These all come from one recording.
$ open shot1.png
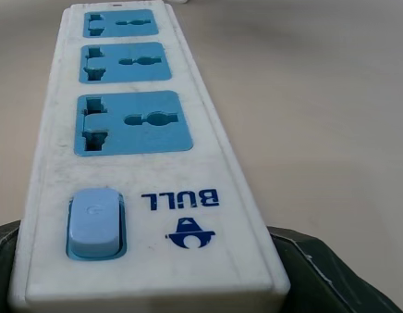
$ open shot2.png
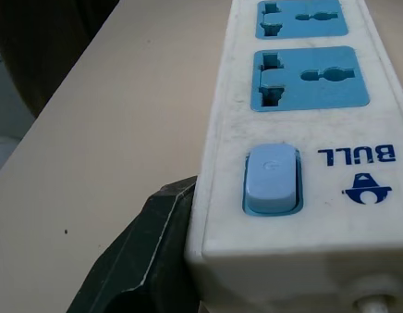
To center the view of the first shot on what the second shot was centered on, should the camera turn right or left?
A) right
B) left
B
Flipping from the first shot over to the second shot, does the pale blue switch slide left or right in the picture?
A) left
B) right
B
